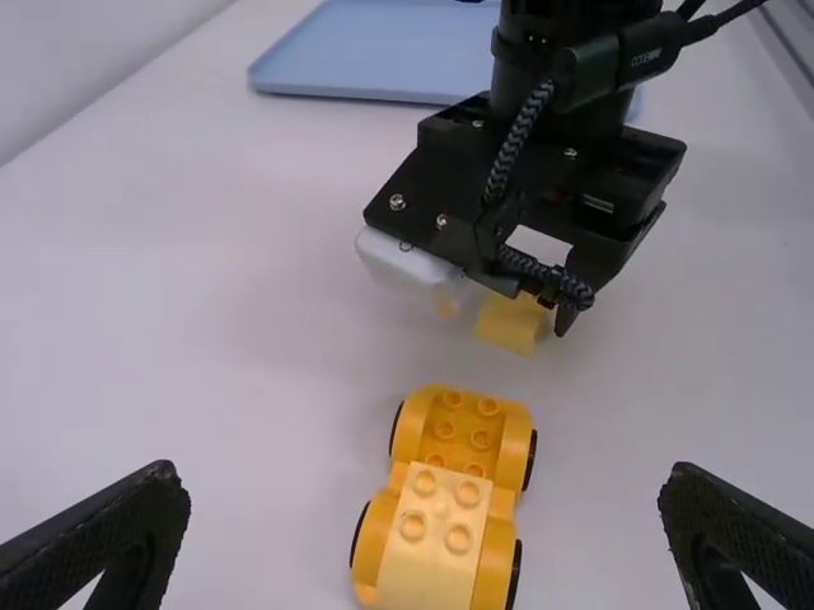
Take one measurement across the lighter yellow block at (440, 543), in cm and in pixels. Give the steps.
Real span: about 3.1 cm
Endpoints: (390, 534), (480, 551)
Span in the image = sqrt((480 - 390)^2 + (551 - 534)^2) = 92 px
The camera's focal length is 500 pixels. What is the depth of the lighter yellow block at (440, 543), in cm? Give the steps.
Distance from the camera = focal length * real span / span in the image = 500 * 3.1 / 92 = 16.8 cm
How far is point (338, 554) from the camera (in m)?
0.20
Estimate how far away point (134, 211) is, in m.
0.36
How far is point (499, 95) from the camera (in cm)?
19.5
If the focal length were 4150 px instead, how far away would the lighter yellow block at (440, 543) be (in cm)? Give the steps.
Distance from the camera = focal length * real span / span in the image = 4150 * 3.1 / 92 = 139.8 cm
